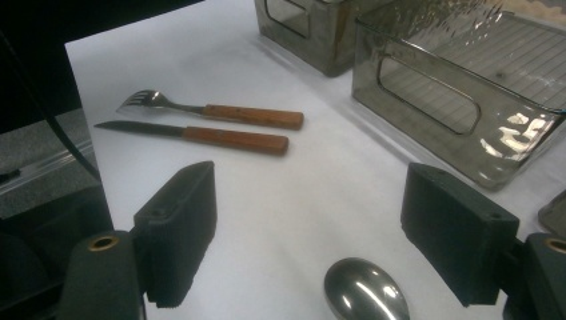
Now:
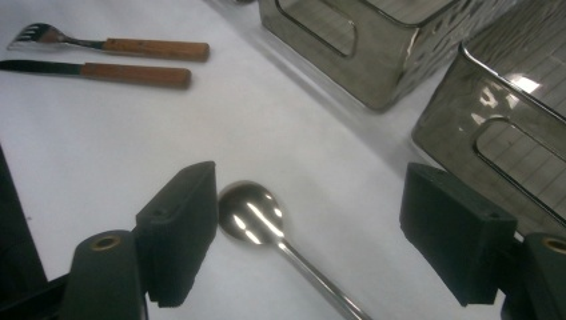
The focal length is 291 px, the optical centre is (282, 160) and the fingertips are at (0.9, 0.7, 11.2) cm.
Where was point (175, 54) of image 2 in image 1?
[271, 121]
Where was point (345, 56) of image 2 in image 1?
[458, 134]
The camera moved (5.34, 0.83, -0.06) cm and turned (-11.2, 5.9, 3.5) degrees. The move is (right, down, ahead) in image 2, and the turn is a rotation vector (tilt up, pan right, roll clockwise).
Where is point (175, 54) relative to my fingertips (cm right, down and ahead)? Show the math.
Match in image 1: (271, 121)
Lens distortion: small
Corrected for the turn = (271, 121) rotated by (11.2, -5.9, -3.5) degrees = (235, 62)
Shift in x = 235 − 175 = 60 px
Pixels from centre = 235 − 282 = -47 px
Depth = (focal length × move right − pixels from centre × move ahead) ÷ shift = (291 × 5.34 − (-47) × (-0.06)) ÷ 60 = (1553.94 − 2.82) ÷ 60 = 1551.12 ÷ 60 = 25.9 cm
Right of the camera = (x − centre x) × depth ÷ focal length = (175 − 282) × 25.9 ÷ 291 = -9.5 cm
Down from the camera = (y − centre y) × depth ÷ focal length = (54 − 160) × 25.9 ÷ 291 = -9.4 cm
Offset = (right, down, depth) − fingertips = (-9.5, -9.4, 25.9) − (0.9, 0.7, 11.2) = (-10.4, -10.1, 14.7) cm
If I closed now, would that point be between the fingertips? no
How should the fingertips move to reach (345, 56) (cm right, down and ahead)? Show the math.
Match in image 1: (458, 134)
Lens distortion: small
Corrected for the turn = (458, 134) rotated by (11.2, -5.9, -3.5) degrees = (422, 68)
Shift in x = 422 − 345 = 77 px
Pixels from centre = 422 − 282 = 140 px
Depth = (focal length × move right − pixels from centre × move ahead) ÷ shift = (291 × 5.34 − 140 × (-0.06)) ÷ 77 = (1553.94 − (-8.4)) ÷ 77 = 1562.34 ÷ 77 = 20.3 cm
Right of the camera = (x − centre x) × depth ÷ focal length = (345 − 282) × 20.3 ÷ 291 = 4.4 cm
Down from the camera = (y − centre y) × depth ÷ focal length = (56 − 160) × 20.3 ÷ 291 = -7.3 cm
Offset = (right, down, depth) − fingertips = (4.4, -7.3, 20.3) − (0.9, 0.7, 11.2) = (3.5, -8.0, 9.1) cm
If I closed now, would that point be between the fingertips? no
